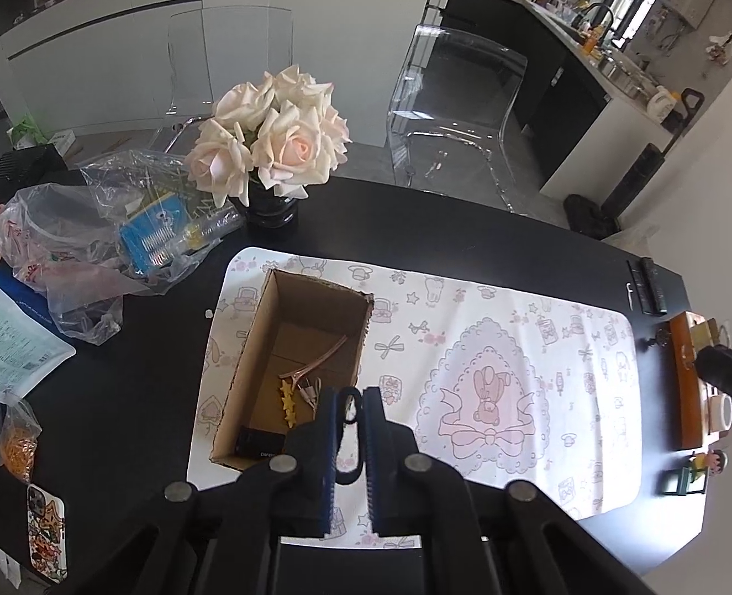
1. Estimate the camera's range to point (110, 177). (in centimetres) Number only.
40
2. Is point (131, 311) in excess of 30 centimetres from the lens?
Yes
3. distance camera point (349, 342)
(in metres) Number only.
0.44
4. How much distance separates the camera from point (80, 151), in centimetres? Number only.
138
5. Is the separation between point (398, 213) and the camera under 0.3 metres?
No
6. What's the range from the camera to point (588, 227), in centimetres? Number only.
160
